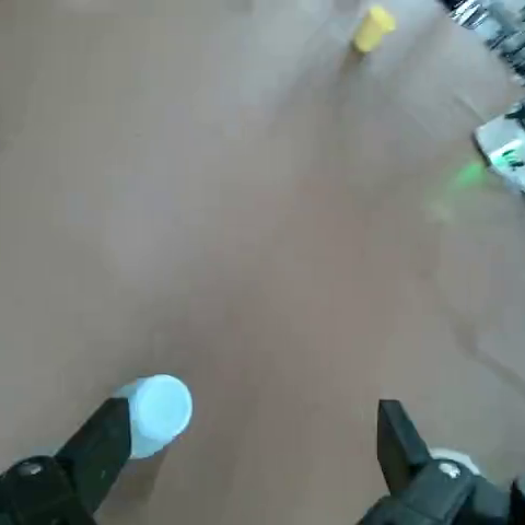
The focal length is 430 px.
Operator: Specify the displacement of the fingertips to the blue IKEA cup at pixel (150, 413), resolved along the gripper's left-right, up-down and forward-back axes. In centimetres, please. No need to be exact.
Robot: Left: 11 cm, down: 10 cm, forward: 20 cm
